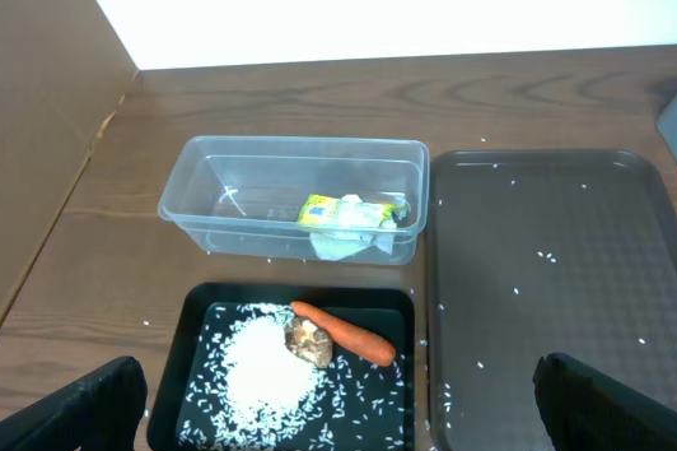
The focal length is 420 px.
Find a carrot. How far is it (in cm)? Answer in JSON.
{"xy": [351, 336], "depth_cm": 45.7}
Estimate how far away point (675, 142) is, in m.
0.555
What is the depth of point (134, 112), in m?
0.757
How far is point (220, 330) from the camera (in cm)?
50.3
